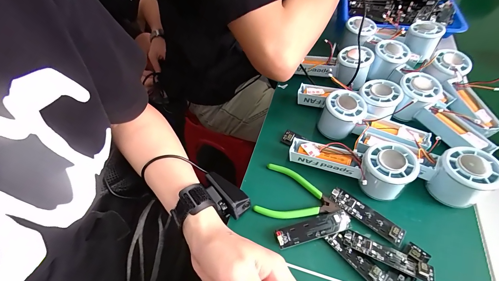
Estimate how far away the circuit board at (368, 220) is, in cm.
29.5
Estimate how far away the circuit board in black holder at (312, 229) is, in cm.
28.8
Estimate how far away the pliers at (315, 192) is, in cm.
31.6
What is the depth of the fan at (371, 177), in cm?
32.0
